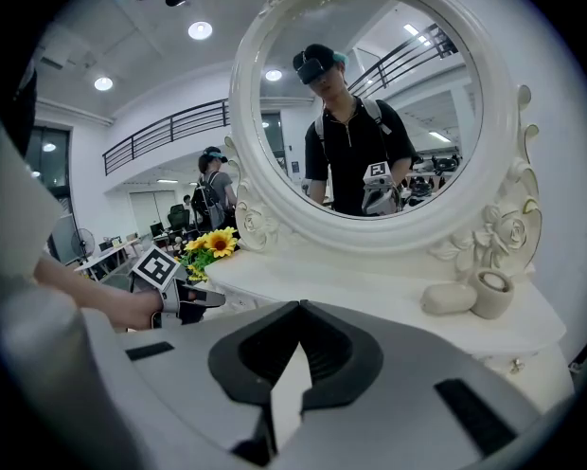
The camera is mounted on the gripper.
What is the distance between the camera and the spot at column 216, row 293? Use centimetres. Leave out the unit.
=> 27.4
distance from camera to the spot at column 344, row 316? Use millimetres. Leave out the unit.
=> 77
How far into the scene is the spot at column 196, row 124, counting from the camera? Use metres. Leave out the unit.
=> 2.704
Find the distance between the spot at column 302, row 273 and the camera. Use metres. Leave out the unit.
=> 0.279
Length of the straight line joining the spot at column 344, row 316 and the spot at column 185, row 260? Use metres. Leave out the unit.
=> 0.475
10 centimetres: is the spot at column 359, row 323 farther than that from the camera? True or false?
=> false
